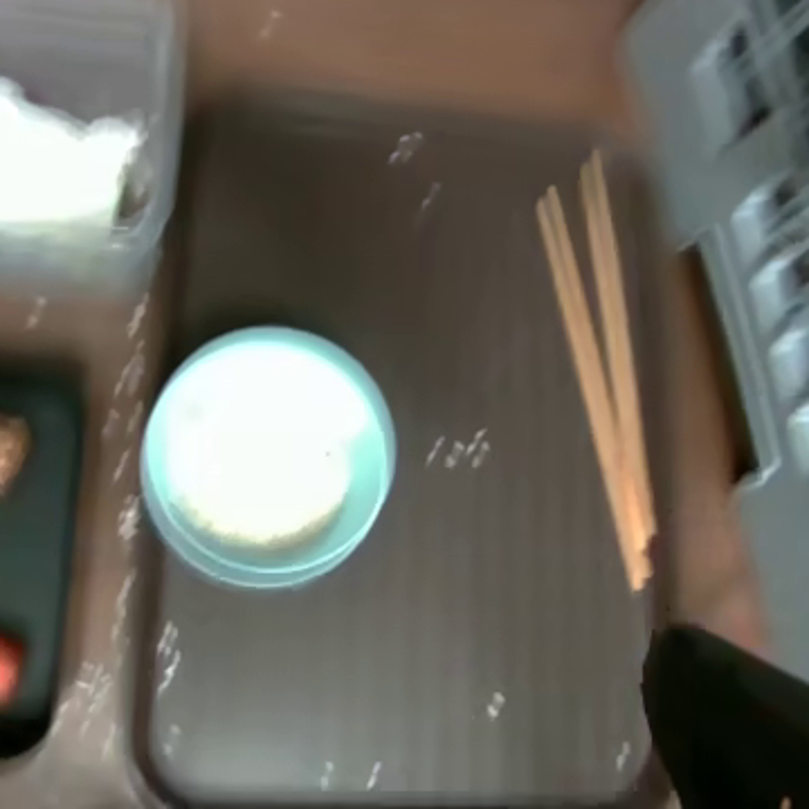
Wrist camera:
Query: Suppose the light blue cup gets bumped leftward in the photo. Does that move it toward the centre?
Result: No.
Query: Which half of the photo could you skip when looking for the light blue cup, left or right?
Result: Right.
